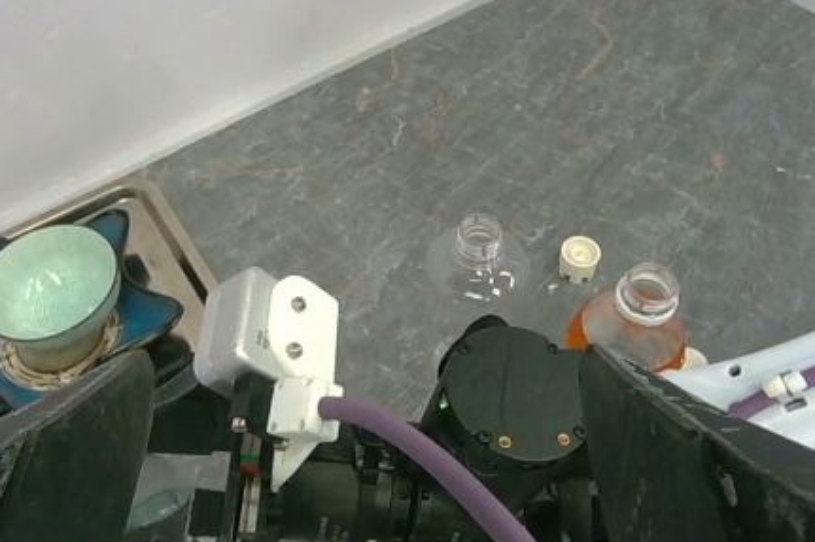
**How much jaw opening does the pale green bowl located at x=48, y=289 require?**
Approx. 10.6 cm.

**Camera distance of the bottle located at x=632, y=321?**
Approx. 37.7 cm.

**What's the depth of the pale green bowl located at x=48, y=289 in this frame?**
Approx. 60.0 cm.

